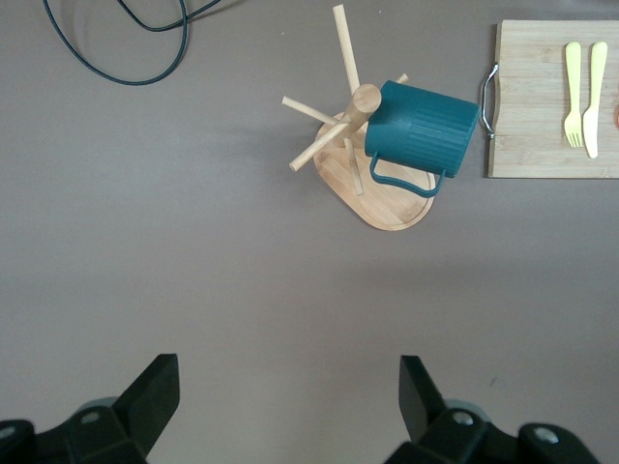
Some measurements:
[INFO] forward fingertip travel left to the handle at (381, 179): 22.6 cm
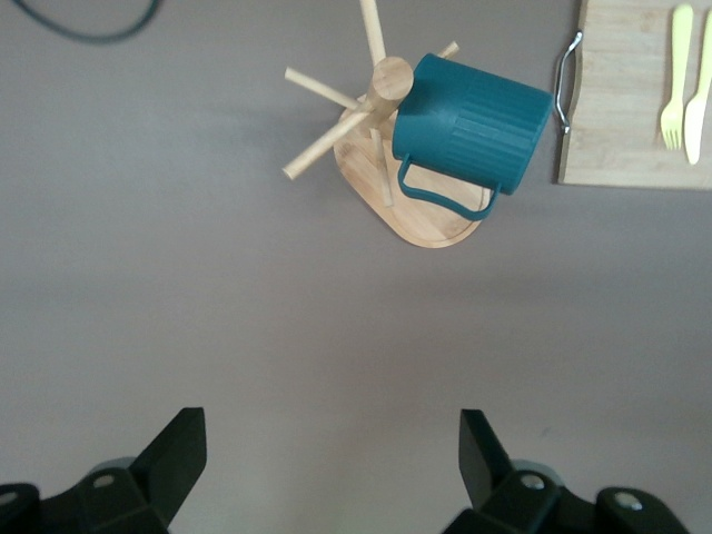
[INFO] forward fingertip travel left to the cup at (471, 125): 13.7 cm
